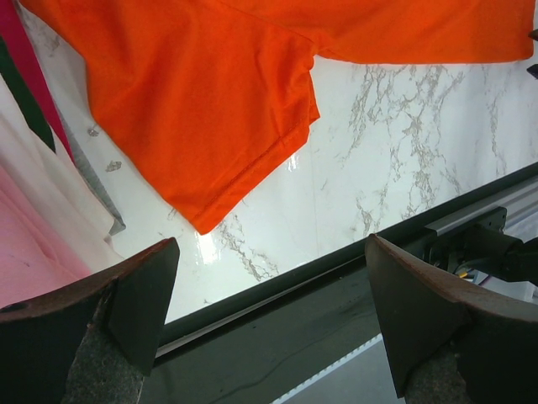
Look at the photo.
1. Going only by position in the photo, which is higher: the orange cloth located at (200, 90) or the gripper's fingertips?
The orange cloth located at (200, 90).
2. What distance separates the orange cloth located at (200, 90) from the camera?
23.9 centimeters.
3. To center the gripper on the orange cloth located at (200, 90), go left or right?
Left.
